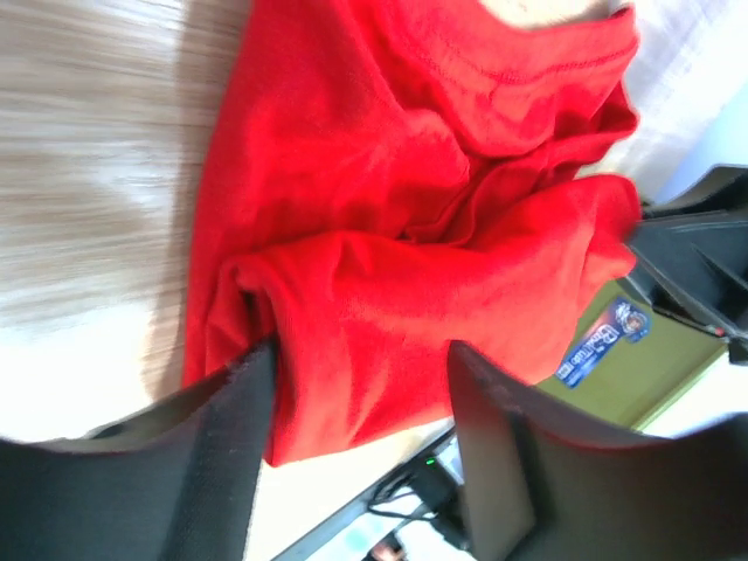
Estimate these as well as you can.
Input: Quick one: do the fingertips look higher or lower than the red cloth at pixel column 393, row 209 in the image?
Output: The fingertips are lower in the image.
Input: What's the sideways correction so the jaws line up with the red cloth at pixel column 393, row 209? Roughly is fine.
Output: Right: 1 centimetre.
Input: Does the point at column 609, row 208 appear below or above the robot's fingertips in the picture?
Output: The point at column 609, row 208 appears above the robot's fingertips in the picture.
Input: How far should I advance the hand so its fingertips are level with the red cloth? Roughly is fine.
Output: 5 centimetres.
